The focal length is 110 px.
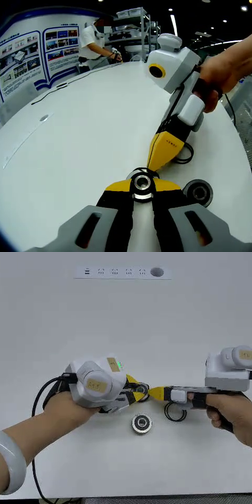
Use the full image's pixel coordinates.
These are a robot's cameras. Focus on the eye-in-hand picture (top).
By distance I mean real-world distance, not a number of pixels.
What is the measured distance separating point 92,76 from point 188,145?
820mm

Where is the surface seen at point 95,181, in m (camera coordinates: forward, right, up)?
(0.144, -0.046, -0.080)

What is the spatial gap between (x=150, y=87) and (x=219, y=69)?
0.32 meters

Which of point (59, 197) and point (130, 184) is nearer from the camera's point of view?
point (130, 184)

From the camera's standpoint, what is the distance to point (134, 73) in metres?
0.69

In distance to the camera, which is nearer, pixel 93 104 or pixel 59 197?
pixel 59 197

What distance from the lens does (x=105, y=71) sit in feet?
3.01

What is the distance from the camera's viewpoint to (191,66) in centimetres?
11.3

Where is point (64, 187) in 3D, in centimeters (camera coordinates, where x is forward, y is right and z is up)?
(13.6, -9.9, -9.3)

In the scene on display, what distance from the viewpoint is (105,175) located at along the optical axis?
15.2cm

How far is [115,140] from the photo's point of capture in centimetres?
20.6

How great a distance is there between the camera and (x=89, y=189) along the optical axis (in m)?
0.13

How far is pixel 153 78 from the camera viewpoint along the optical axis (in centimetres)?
16.2

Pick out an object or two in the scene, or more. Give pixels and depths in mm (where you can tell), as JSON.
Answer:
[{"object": "thin black rubber ring", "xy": [139, 170]}, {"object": "small metal wheel", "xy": [142, 182], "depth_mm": 125}]

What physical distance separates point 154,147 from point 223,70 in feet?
0.52

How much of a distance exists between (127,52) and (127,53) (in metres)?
0.09

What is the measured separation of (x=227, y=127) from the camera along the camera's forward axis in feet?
0.62

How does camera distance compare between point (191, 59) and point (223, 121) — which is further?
point (223, 121)
